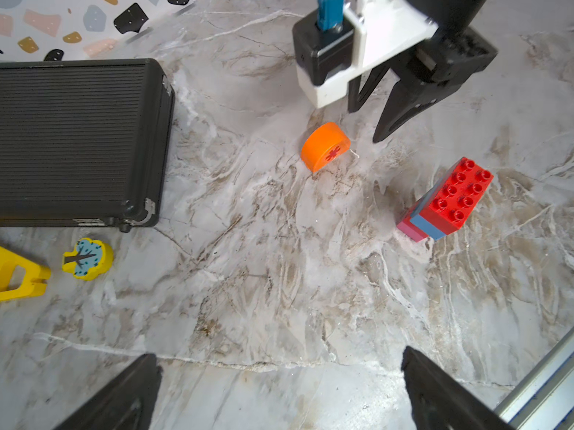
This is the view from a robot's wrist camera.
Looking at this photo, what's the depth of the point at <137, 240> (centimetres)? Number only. 32.3
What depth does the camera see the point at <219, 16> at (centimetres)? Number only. 45.1
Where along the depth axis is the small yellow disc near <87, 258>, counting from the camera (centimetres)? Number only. 30.3
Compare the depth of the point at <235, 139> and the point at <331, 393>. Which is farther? point at <235, 139>
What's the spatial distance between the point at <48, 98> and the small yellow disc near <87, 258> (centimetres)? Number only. 20.1
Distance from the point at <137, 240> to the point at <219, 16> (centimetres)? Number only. 39.3
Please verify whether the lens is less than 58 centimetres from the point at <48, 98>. yep
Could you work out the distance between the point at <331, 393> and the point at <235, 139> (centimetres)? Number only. 33.0
